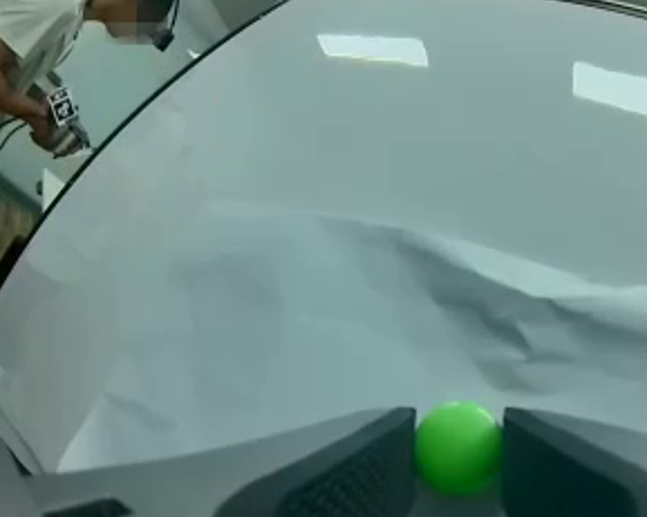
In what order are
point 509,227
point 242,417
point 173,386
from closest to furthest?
point 509,227 → point 242,417 → point 173,386

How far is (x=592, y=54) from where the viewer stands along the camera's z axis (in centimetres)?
15.2

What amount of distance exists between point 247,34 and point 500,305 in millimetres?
479

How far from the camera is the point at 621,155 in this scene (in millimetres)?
113

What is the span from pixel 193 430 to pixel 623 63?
1.050 feet

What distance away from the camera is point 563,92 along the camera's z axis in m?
0.148

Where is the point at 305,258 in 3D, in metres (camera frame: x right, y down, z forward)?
(-0.009, 0.000, 0.171)

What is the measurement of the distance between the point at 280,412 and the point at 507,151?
160 millimetres

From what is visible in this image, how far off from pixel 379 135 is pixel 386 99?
0.037m

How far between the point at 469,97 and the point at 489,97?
13 mm

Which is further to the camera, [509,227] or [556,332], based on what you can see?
[509,227]

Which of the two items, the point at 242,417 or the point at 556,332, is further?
the point at 242,417

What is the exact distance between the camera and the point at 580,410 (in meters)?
0.082

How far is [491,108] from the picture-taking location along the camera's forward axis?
16.6cm

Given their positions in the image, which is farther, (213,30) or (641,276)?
(213,30)

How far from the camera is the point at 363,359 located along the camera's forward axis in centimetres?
13.2

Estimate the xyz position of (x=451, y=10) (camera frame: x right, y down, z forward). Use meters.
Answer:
(0.099, -0.230, 0.250)

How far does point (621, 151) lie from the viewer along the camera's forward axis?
0.374 feet

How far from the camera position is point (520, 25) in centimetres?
19.9

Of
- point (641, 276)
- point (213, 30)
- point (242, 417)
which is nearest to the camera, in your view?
point (641, 276)

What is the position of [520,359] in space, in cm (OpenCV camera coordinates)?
(6.5, 3.6, 10.0)

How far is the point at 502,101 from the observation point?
165 millimetres

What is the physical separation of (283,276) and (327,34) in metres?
0.273
